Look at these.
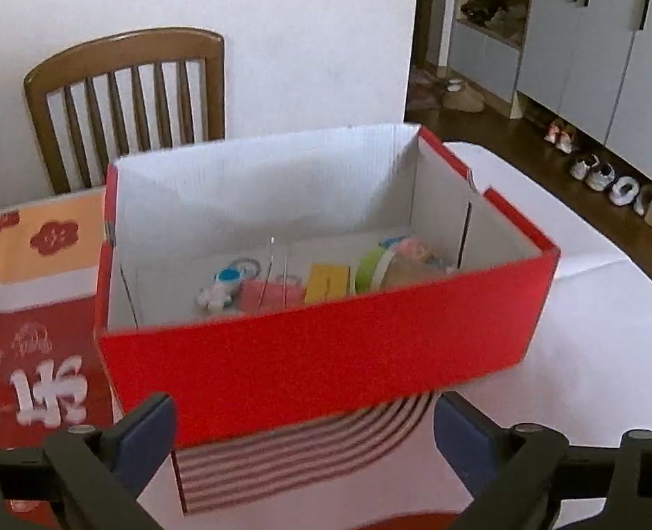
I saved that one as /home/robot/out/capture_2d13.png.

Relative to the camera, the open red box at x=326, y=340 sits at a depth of 0.280 metres.
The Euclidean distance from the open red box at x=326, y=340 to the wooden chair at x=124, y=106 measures 1.036 metres.
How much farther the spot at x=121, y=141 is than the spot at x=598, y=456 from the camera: 1.052 metres.
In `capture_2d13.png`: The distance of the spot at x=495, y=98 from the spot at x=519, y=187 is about 2.397 metres.
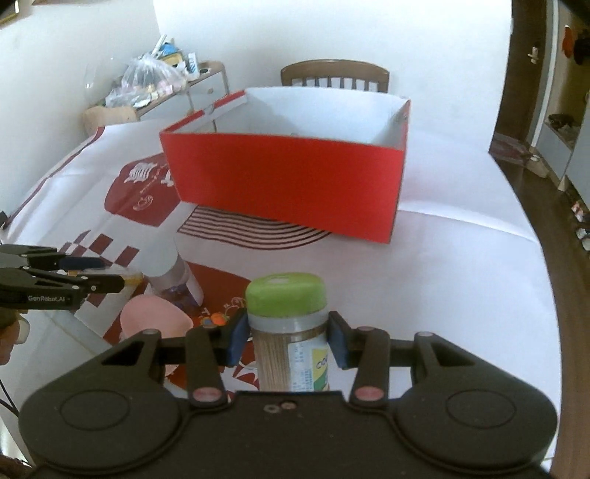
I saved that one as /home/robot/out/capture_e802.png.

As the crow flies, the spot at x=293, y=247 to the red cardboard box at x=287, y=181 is 0.077 metres.
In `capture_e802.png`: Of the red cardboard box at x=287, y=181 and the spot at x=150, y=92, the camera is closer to the red cardboard box at x=287, y=181.
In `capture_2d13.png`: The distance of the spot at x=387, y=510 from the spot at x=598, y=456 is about 0.239 metres.
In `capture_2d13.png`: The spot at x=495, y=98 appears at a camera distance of 2.724 metres.
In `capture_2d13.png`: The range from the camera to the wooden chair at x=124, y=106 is 1.109 metres.
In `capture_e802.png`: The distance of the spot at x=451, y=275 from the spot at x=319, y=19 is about 1.125 metres.
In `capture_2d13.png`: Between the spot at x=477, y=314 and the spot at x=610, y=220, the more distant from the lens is the spot at x=610, y=220.
